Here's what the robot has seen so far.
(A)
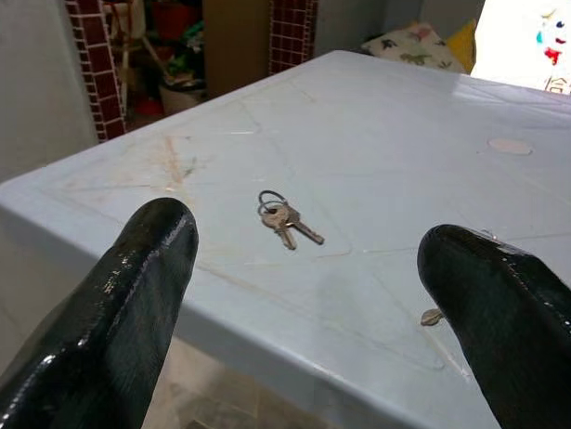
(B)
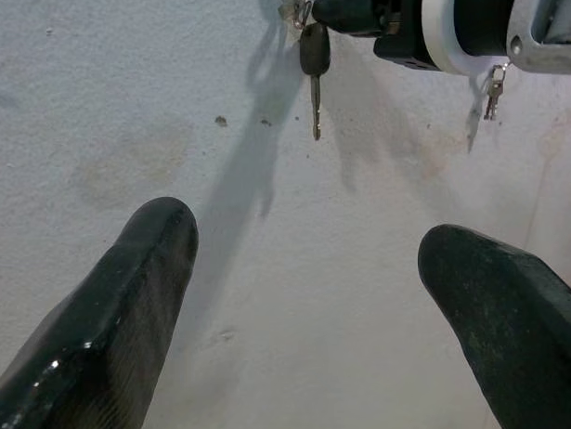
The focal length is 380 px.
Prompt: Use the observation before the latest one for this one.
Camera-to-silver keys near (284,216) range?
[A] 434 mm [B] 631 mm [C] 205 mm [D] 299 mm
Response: D

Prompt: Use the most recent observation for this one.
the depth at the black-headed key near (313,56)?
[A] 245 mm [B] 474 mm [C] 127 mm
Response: A

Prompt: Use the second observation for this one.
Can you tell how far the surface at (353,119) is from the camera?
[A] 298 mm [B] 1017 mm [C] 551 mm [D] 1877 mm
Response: A

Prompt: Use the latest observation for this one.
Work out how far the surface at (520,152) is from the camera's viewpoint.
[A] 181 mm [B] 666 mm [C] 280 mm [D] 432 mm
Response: D

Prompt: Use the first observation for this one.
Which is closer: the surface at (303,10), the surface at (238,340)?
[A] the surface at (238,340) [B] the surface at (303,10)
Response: A

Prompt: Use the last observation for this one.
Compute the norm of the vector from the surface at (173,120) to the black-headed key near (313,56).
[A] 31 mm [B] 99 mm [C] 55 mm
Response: B

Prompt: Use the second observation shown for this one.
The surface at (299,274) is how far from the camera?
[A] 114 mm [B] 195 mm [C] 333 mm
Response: C

